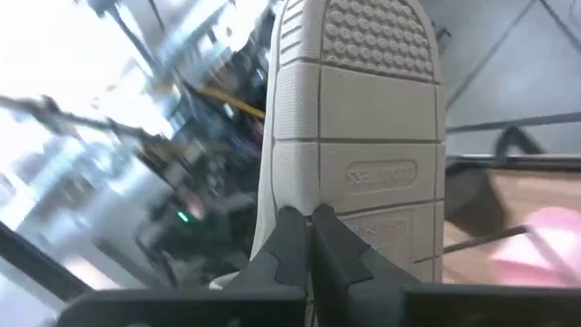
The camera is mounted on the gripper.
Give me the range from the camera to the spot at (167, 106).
366.6 centimeters
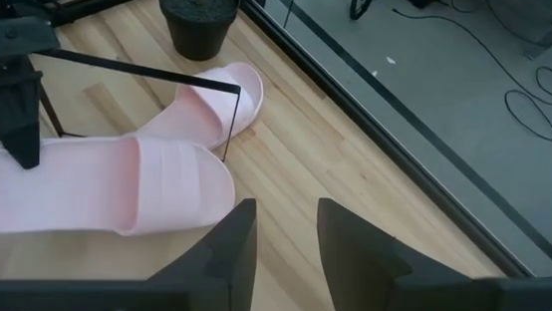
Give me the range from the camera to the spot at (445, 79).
200.6 centimeters
